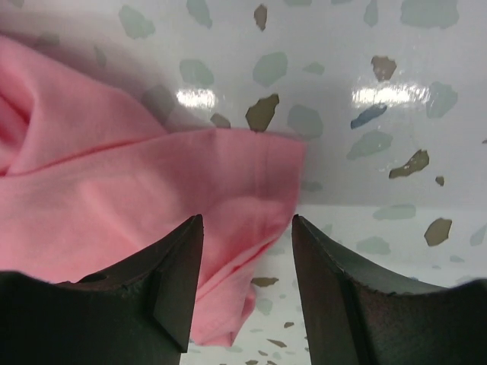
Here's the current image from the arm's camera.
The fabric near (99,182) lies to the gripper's left.
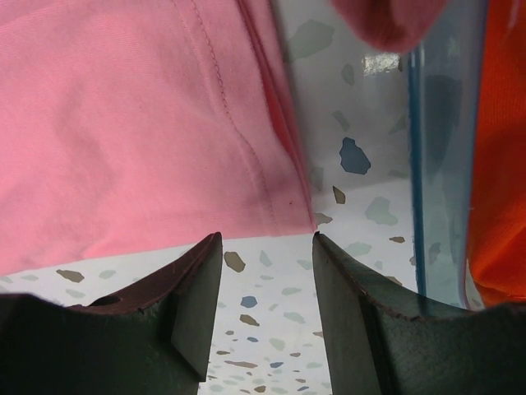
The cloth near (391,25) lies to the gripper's right.
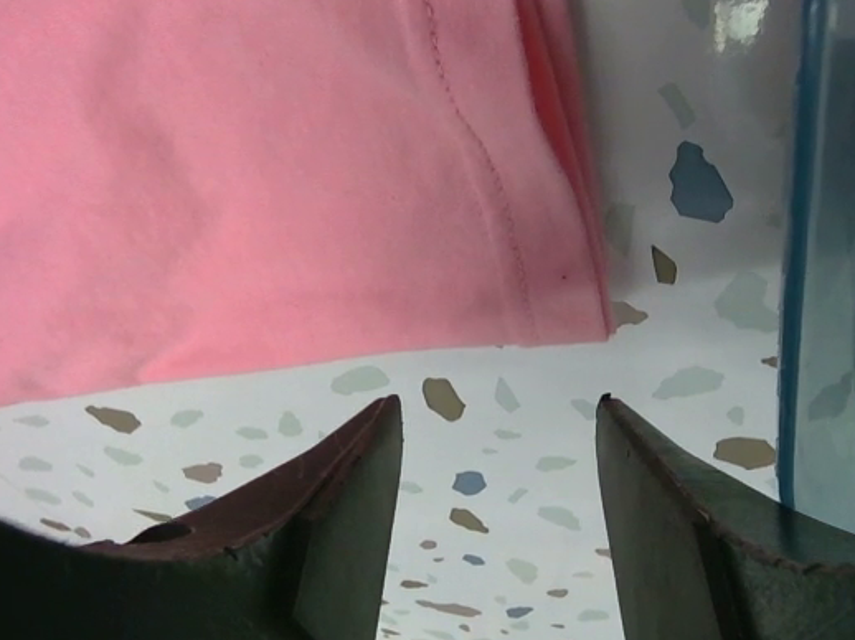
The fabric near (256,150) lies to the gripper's left.
